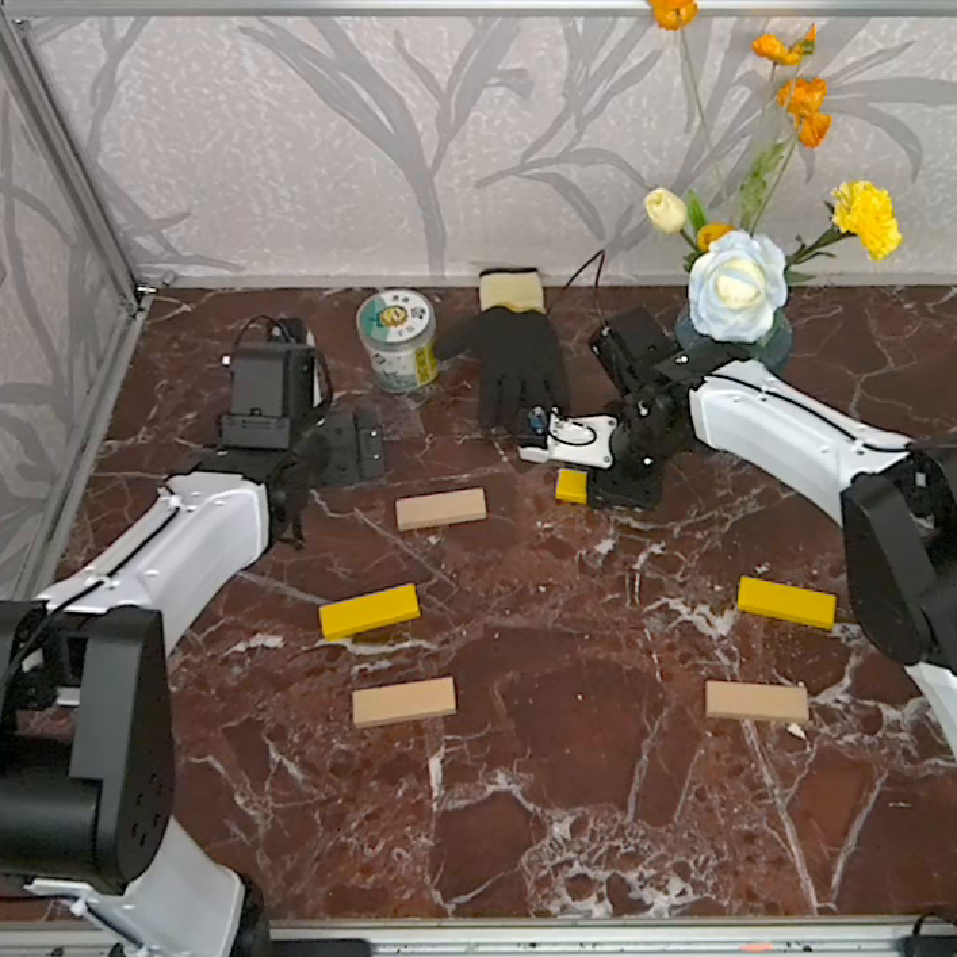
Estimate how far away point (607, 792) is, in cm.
85.6
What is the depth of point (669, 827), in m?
0.83
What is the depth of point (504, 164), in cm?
114.4
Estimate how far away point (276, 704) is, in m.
0.90
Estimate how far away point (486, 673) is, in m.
0.92
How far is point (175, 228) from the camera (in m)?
1.21
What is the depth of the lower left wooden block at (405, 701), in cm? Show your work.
Endpoints: (354, 708), (456, 694)
Actual span ≈ 9.2 cm
Span in pixels = √((456 - 354)² + (708 - 694)²) = 103 px
Focal length ≈ 1000 px
Distance = focal length · actual span / span in pixels = 1000 · 9.2 / 103 = 89.3 cm
